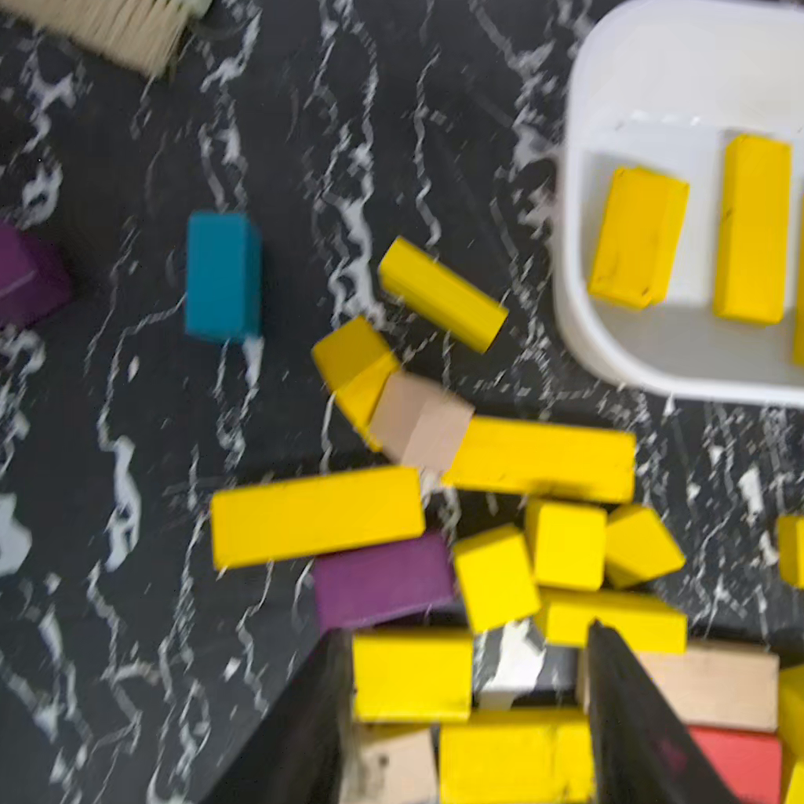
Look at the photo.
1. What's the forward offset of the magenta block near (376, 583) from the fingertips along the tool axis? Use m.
0.100 m in the pointing direction.
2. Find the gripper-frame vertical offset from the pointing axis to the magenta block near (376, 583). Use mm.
For the arm to point straight at the magenta block near (376, 583), its up/down shift in the tool frame is 96 mm down.
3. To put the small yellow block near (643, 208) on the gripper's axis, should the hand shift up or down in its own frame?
For pointing at the small yellow block near (643, 208), the required vertical shift in the end effector's frame is up.
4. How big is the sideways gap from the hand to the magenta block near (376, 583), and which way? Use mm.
For the magenta block near (376, 583): 42 mm to the left.
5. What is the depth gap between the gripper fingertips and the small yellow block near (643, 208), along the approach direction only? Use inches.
7.4 in in the pointing direction.
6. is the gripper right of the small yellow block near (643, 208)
nope
